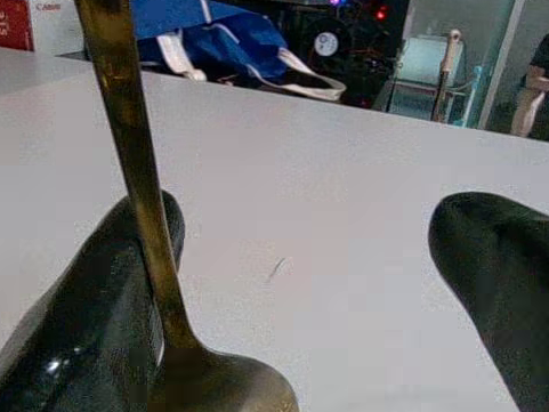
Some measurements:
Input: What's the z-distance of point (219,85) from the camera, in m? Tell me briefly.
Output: 0.760 metres, roughly.
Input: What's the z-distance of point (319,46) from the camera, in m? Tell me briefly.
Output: 0.963 metres, roughly.
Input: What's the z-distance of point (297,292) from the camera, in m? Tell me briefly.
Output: 0.298 metres, roughly.
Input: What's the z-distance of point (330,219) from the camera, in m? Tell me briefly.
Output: 0.386 metres, roughly.
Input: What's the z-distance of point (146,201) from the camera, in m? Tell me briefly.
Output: 0.070 metres, roughly.
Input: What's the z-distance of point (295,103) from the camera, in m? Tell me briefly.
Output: 0.728 metres, roughly.
